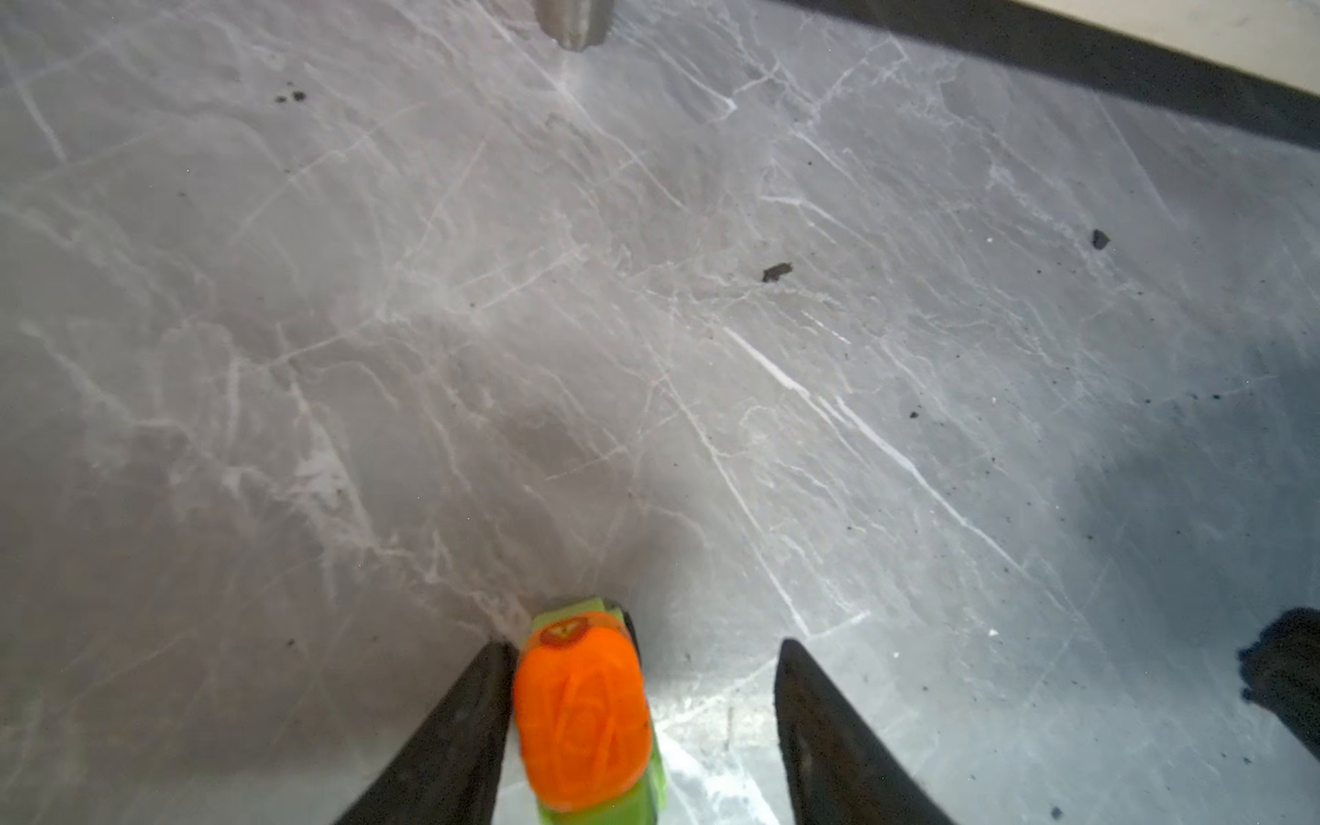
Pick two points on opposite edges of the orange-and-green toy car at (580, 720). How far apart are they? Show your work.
Actual size ≈ 2.4 cm
Endpoints: (518, 735), (649, 705)
Size in pixels = √((649 − 518)² + (735 − 705)²) = 134 px
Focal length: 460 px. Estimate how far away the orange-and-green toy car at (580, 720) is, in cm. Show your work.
Depth = focal length × actual size ÷ size in pixels = 460 × 2.4 ÷ 134 = 8.2 cm
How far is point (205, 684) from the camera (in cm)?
10.4
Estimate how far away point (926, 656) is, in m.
0.142
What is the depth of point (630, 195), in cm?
13.5
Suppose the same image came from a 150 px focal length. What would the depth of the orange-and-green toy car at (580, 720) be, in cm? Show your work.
Depth = focal length × actual size ÷ size in pixels = 150 × 2.4 ÷ 134 = 2.7 cm
